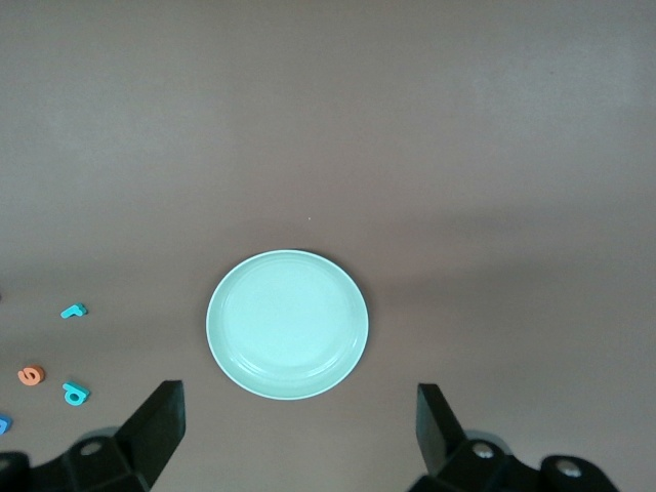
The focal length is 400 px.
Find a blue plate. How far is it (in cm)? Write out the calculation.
Position in the image: (288, 320)
Edge pixels: (206, 324), (367, 324)
Size in the image = 367 − 206 = 161 px
Real size ≈ 19.8 cm
Distance from the camera = focal length × real size / size in the image = 400 × 19.8 / 161 = 49.2 cm
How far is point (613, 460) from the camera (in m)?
0.572
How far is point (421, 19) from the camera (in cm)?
43.9
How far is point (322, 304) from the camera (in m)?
0.502
